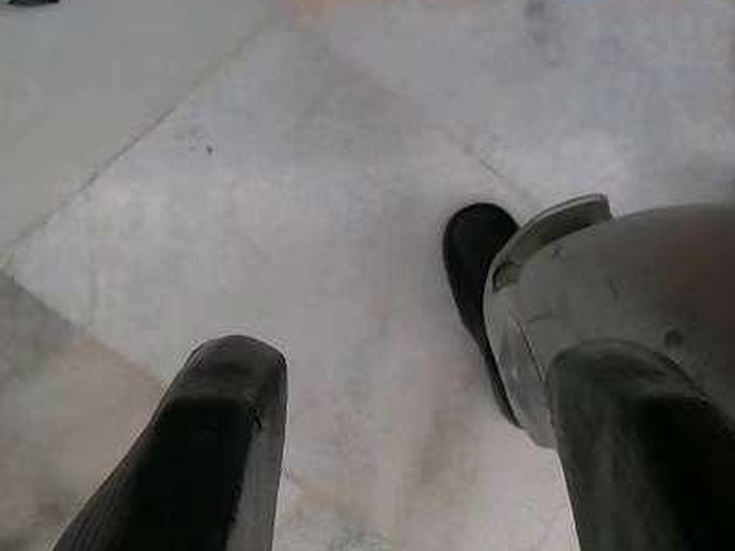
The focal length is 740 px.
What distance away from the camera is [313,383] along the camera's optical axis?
0.64m

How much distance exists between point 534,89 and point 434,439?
0.31 metres

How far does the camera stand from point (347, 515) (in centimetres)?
64.9

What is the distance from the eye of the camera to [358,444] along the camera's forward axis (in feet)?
2.11

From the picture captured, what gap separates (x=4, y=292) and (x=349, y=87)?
0.35m

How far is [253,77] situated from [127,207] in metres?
0.15

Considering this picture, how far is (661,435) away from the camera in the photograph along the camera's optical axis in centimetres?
7.0

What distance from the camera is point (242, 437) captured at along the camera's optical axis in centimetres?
6.9

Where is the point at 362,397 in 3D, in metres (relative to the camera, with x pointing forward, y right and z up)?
(0.639, -0.005, -0.108)

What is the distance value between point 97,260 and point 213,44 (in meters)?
0.21

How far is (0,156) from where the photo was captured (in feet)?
2.09

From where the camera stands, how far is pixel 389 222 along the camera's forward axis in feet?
2.05

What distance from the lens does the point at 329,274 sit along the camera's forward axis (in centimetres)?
63.2

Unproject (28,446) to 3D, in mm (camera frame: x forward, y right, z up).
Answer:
(663, -310, -157)

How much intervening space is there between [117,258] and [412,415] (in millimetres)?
291

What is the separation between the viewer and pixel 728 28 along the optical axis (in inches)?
23.46

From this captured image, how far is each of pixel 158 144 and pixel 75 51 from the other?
0.334 ft

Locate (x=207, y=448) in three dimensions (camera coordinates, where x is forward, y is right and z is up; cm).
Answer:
(6.7, -1.5, -1.6)
